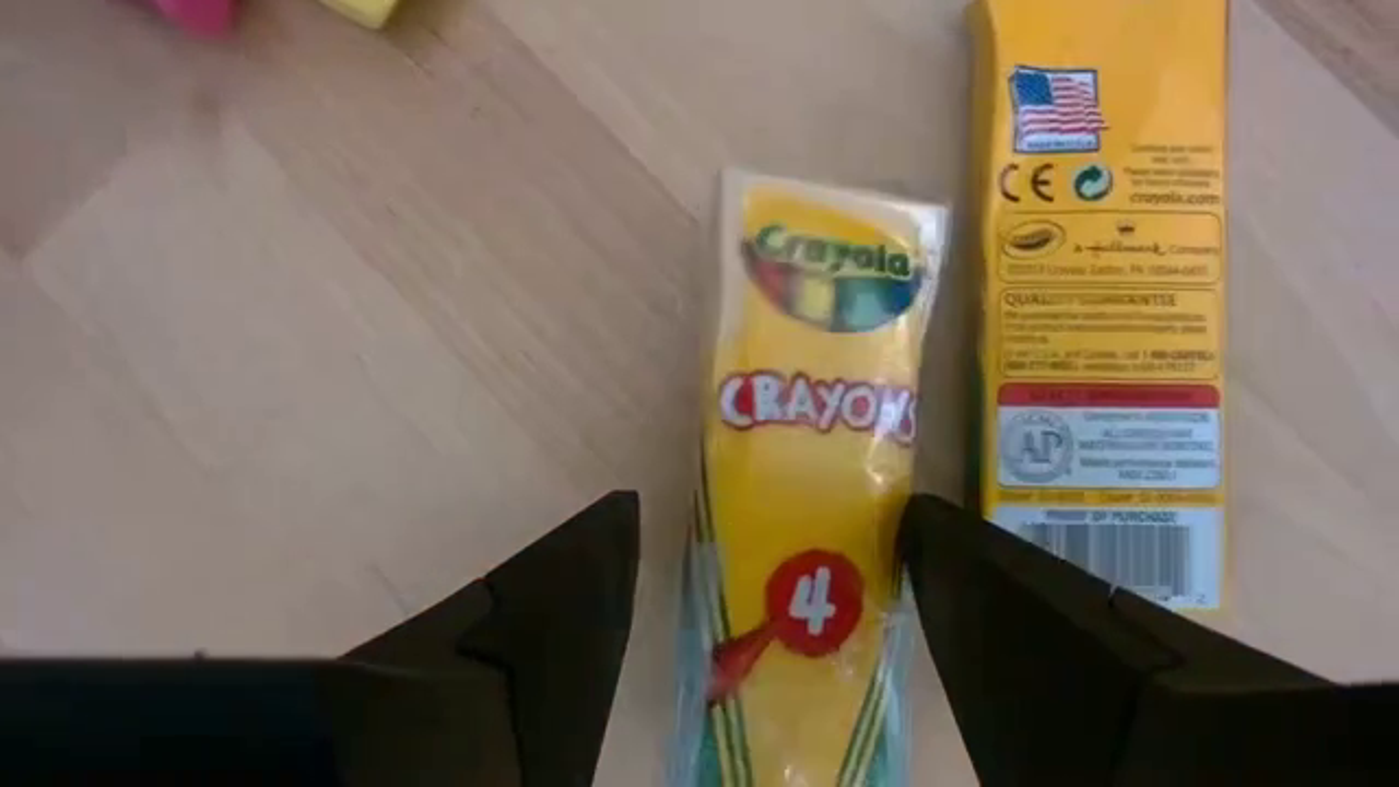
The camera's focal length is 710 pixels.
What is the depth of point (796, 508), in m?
0.099
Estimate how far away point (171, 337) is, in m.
0.128
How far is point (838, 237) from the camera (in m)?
0.100
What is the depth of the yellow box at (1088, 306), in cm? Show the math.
True size ≈ 3.6 cm
Edge pixels: (980, 306), (1225, 306)
Size in the image = 1225 - 980 = 245 px
Distance from the camera = focal length · true size / size in the image = 710 · 3.6 / 245 = 10.4 cm
